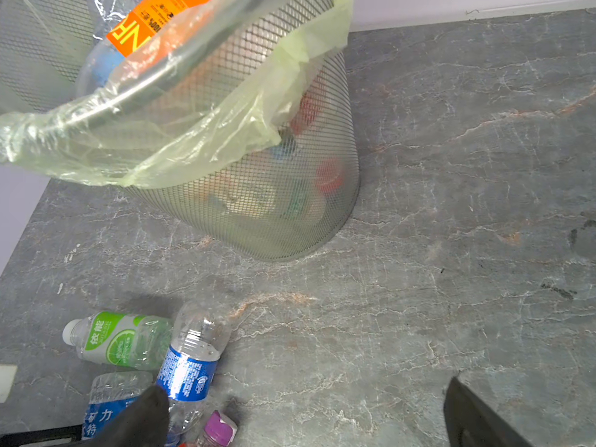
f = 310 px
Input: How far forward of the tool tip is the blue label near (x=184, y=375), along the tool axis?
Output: around 16.3 cm
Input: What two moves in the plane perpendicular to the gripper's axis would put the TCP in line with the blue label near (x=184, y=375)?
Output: 12.5 cm to the left, then 18.8 cm down
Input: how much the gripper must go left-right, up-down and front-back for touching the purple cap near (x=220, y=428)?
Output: 8.6 cm to the left, then 22.9 cm down, then 13.5 cm forward
